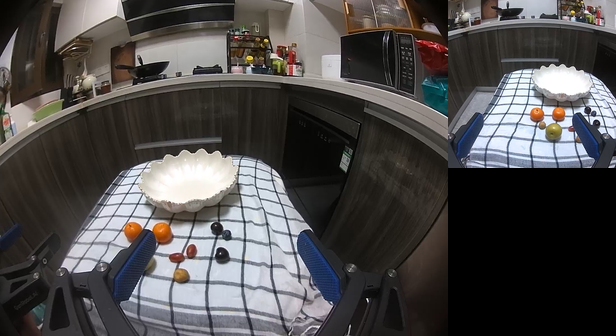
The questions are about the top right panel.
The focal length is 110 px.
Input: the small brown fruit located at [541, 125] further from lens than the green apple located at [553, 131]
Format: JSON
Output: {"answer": true}
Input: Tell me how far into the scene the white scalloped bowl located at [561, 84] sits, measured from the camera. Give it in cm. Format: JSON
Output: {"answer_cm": 54.2}
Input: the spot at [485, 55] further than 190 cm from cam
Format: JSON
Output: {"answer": false}
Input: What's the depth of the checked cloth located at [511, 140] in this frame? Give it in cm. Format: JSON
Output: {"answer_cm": 28.0}
